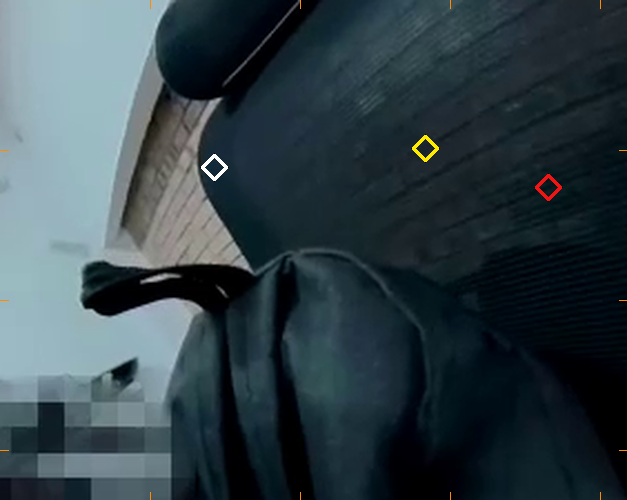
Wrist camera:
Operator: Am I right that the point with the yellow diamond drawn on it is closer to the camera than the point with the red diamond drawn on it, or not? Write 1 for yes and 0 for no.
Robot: 0
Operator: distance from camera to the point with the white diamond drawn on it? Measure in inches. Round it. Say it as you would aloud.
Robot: Seventeen inches.
